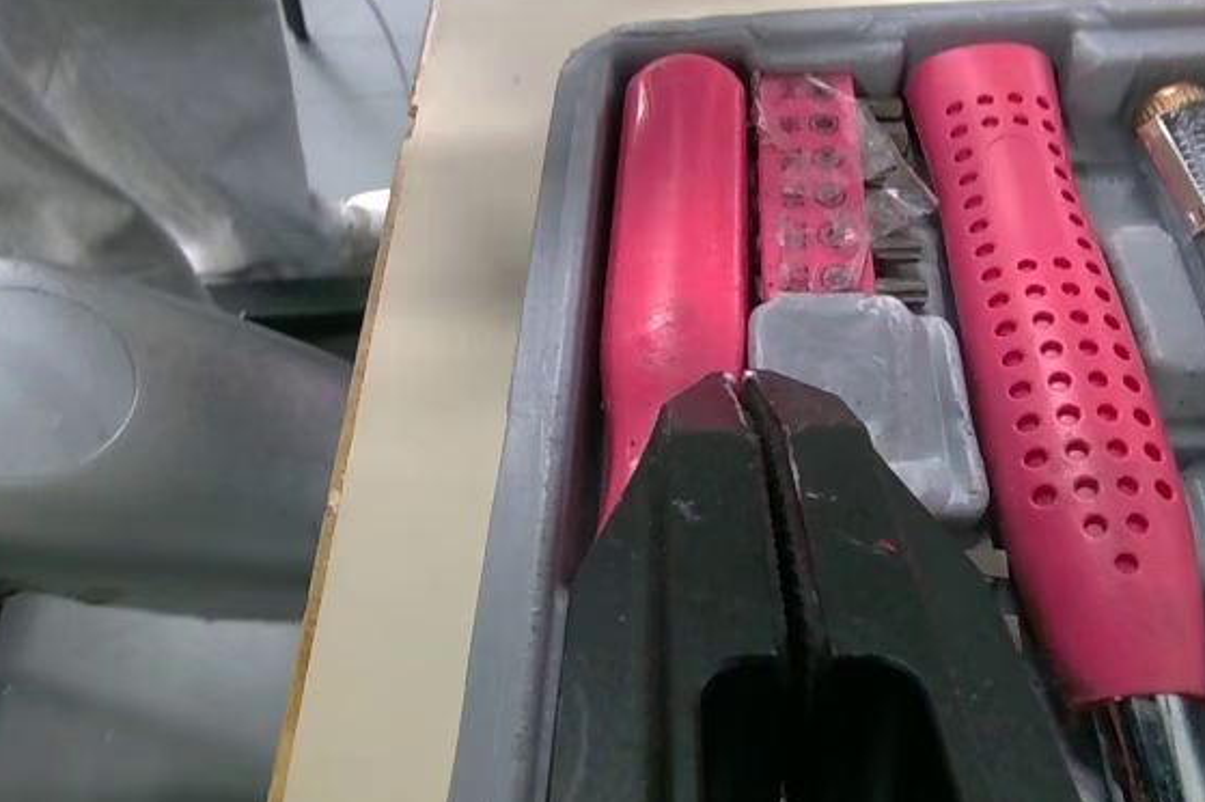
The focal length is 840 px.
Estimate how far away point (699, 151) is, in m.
0.133
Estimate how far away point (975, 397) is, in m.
0.113
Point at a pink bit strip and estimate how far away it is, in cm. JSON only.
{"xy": [820, 225], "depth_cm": 12.3}
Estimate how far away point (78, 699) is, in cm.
83.1
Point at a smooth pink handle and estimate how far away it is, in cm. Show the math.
Position in the image: (671, 287)
Edges: (605, 288), (747, 297)
Apparent size = √((747 − 605)² + (297 − 288)²) = 142 px
Physical size ≈ 2.2 cm
Depth = focal length × physical size ÷ apparent size = 840 × 2.2 ÷ 142 = 13.0 cm
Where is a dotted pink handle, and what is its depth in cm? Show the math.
Position in the image: (1031, 376)
Edges: (973, 399), (1140, 357)
Apparent size = √((1140 − 973)² + (399 − 357)²) = 172 px
Physical size ≈ 2.2 cm
Depth = focal length × physical size ÷ apparent size = 840 × 2.2 ÷ 172 = 10.7 cm
